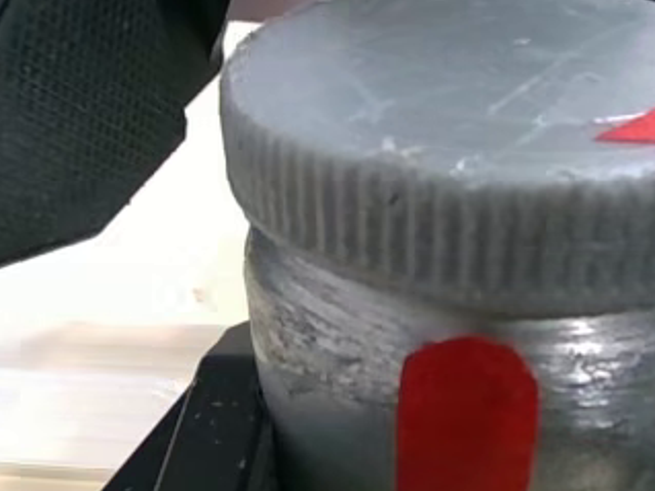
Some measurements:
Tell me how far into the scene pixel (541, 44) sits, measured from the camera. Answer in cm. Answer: About 6.7 cm.
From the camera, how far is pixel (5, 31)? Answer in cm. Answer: I'd estimate 7.1 cm.
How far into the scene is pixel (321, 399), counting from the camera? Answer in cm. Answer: Roughly 6.2 cm.
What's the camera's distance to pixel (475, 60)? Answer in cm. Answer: Roughly 6.5 cm.
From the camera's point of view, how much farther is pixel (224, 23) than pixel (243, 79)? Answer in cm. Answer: My estimate is 5.0 cm.
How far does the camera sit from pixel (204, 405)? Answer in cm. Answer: 7.2 cm, roughly.
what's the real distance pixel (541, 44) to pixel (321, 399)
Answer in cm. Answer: 3.4 cm or so.
